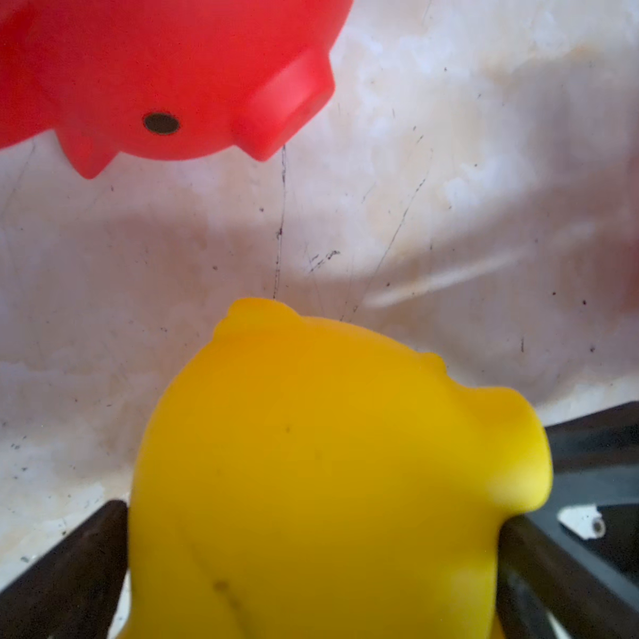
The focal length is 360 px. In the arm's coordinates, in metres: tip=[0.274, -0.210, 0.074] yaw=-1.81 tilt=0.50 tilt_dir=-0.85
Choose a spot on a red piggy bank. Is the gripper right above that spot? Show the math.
Red piggy bank: at (150, 78)
Going straight down, the gripper lands at: (257, 429)
Error right in the image: about -0.035 m
Error up in the image: about 0.096 m
Image right, in the arm's axes = (cos(yaw), sin(yaw)) = (cos(-1.81), sin(-1.81)) = (-0.237, -0.972)
Image up, in the arm's axes = (-sin(yaw), cos(yaw)) = (0.972, -0.237)
Move = error right * image right + error up * image up = -0.035 * (-0.237, -0.972) + 0.096 * (0.972, -0.237) = (0.102, 0.011) m
Target = tip + move = (0.274, -0.210) + (0.102, 0.011) = (0.376, -0.199) m
Distance to move = sqrt(0.102^2 + 0.011^2) = 0.103 m
Lined up (within 0.02 m)? 0.103 >= 0.02, so no
